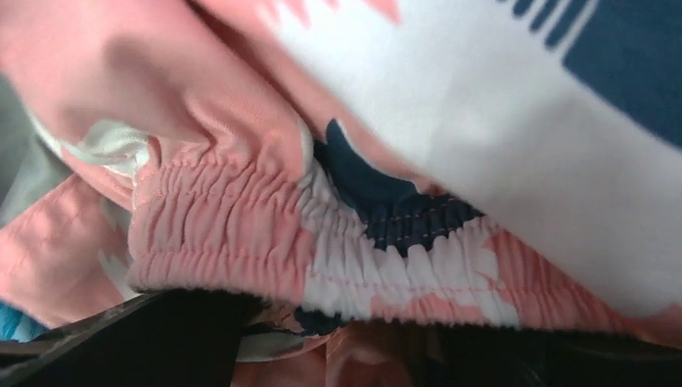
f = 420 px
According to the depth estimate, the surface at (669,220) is 6.2 centimeters from the camera.
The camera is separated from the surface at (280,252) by 8.7 centimeters.
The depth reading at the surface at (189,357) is 9.3 centimeters.
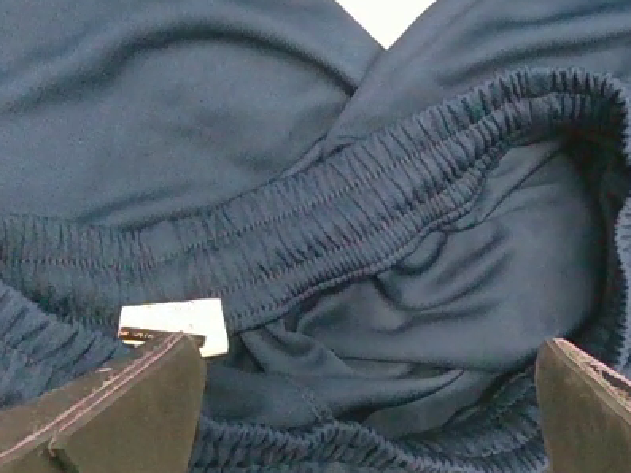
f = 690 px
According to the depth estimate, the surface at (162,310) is 23.2 centimeters from the camera.
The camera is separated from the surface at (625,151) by 23.0 centimeters.
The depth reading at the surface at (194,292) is 24.4 centimeters.
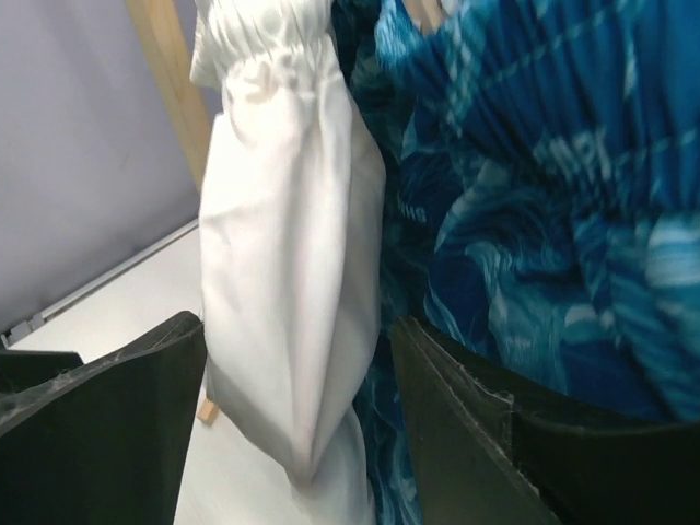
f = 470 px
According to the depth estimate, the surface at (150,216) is 61.0 centimeters from the camera.
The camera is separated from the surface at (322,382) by 11.9 centimeters.
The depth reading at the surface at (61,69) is 40.8 centimeters.
